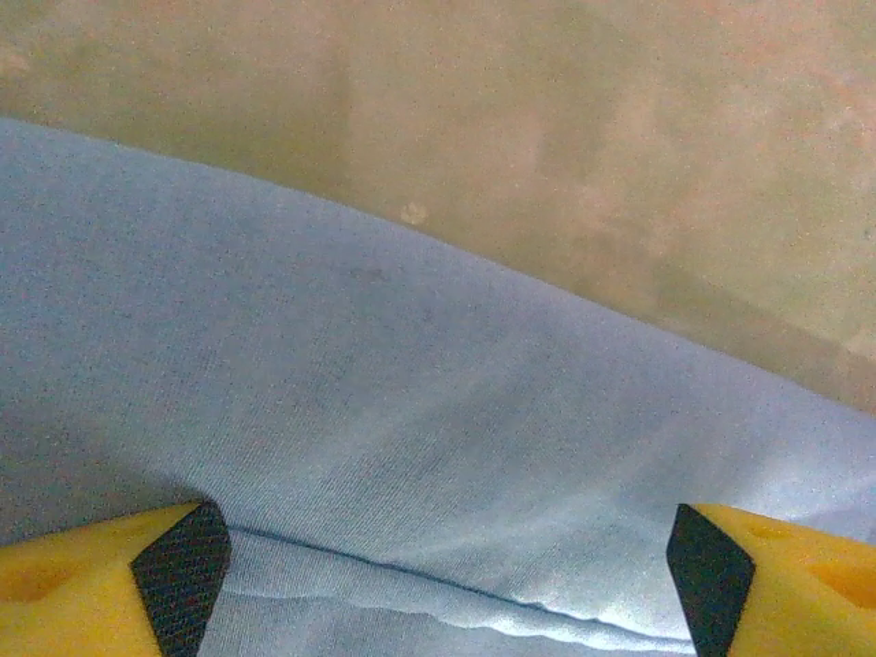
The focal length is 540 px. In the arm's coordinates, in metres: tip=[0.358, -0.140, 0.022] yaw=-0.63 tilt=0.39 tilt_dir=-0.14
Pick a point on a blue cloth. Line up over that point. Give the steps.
Blue cloth: at (448, 452)
Going straight down, the gripper lands at: (434, 479)
Gap right in the image ~ 0.002 m
Gap up in the image ~ 0.005 m
Image right, in the arm's axes = (cos(yaw), sin(yaw)) = (cos(-0.63), sin(-0.63)) = (0.808, -0.589)
Image up, in the arm's axes = (-sin(yaw), cos(yaw)) = (0.589, 0.808)
Move = gap right * image right + gap up * image up = 0.002 * (0.808, -0.589) + 0.005 * (0.589, 0.808) = (0.005, 0.003) m
Target = tip + move = (0.358, -0.140) + (0.005, 0.003) = (0.363, -0.137) m
Distance to move = sqrt(0.005**2 + 0.003**2) = 0.006 m
Lined up before moving (within 0.02 m)? 0.006 < 0.02, so yes
